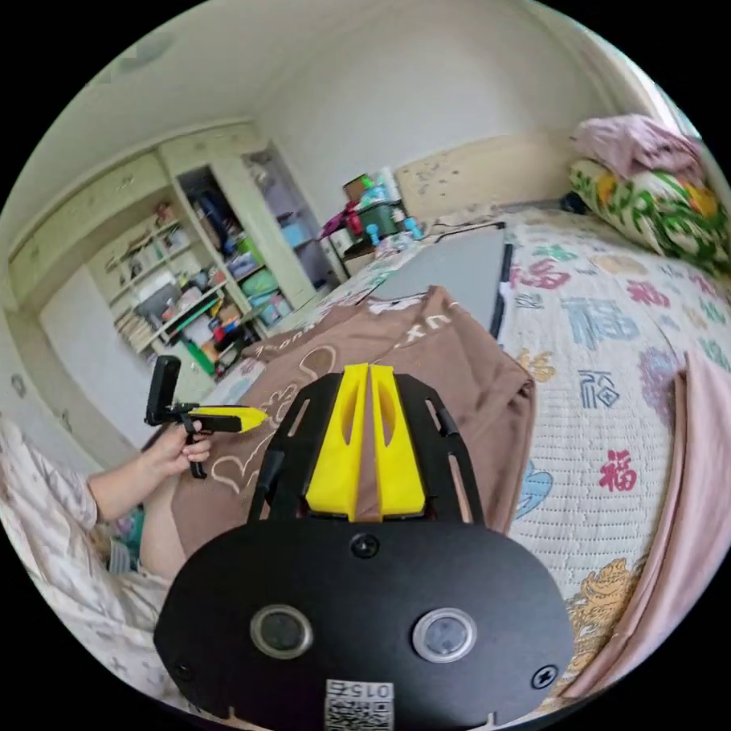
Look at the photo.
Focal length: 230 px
Need depth of the point at x=173, y=321 from the camera. Measure in feet. Use a full sentence.
Seen from the camera, the point at x=173, y=321 lies at a depth of 7.9 feet.
depth from camera for the point at x=382, y=325
Measure in feet. Use a full sentence.
The depth of the point at x=382, y=325 is 2.4 feet.
Estimate depth: the point at x=297, y=271. Measure in feet. Use a full sentence.
From the lens, the point at x=297, y=271 is about 11.7 feet away.
What's the distance from my viewpoint to the point at x=450, y=206? Measure in feet. Use a full sentence.
The point at x=450, y=206 sits 7.1 feet from the camera.
How far from the camera would you say the point at x=350, y=254 is? Measure in feet. Use a full sentence.
From the viewpoint of this photo, the point at x=350, y=254 is 9.1 feet away.
ok so the point at x=505, y=484 and the point at x=287, y=193, which one is further away from the camera in this shot
Use a full sentence.
Between the point at x=505, y=484 and the point at x=287, y=193, the greater distance from the camera belongs to the point at x=287, y=193.
Say how far the point at x=350, y=254 is from the point at x=173, y=321. Measure in feet. Use a full sentence.
The point at x=173, y=321 lies at a distance from the point at x=350, y=254 of about 8.4 feet.
